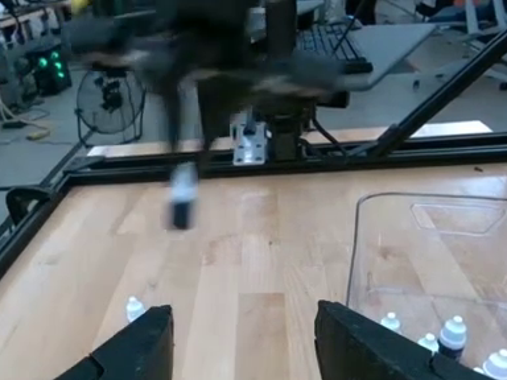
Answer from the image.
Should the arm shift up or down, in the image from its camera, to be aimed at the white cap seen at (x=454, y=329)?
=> down
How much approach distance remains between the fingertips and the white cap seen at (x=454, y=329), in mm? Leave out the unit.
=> 191
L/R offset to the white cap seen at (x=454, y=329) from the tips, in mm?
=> 186 to the right
